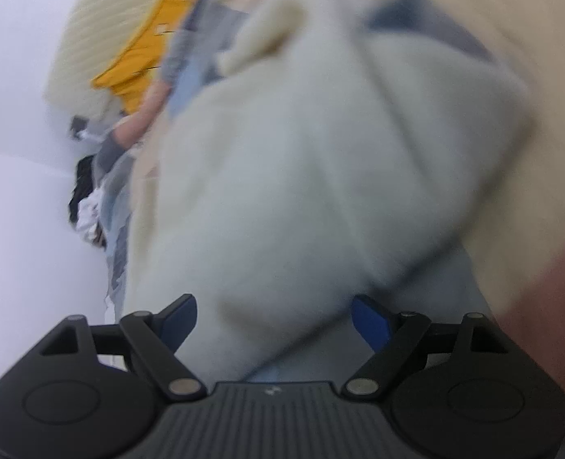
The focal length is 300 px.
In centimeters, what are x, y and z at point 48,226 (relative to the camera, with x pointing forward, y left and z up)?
(121.4, 119.6, 1.2)

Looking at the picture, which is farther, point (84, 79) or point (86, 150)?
point (86, 150)

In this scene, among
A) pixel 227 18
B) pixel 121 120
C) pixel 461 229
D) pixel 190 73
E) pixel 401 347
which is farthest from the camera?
pixel 121 120

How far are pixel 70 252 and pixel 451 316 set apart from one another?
1590 millimetres

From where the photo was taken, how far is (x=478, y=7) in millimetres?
130

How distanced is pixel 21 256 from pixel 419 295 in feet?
5.140

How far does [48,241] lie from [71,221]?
0.165 meters

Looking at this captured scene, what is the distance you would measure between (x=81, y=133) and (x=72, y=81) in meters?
0.327

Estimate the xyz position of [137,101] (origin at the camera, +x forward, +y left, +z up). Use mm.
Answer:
(950, 530, 472)

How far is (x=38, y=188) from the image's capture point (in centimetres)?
127.3

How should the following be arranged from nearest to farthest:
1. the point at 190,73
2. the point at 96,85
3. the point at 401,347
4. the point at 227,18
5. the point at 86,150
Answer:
the point at 401,347 → the point at 227,18 → the point at 190,73 → the point at 96,85 → the point at 86,150

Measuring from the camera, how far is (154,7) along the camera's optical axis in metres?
0.808

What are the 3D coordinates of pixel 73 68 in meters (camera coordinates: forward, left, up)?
(0.951, 0.910, 0.706)

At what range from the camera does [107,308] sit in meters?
0.729

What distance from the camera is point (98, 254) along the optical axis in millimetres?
1349

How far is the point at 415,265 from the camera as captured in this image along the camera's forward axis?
0.135 m

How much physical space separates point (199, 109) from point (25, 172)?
167.9 centimetres

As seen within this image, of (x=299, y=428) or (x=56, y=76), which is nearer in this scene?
(x=299, y=428)

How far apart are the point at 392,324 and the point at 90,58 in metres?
1.420

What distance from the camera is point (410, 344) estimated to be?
0.072 metres

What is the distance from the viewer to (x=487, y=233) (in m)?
0.119

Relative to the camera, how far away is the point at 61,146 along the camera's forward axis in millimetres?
1330

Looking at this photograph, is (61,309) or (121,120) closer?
(121,120)
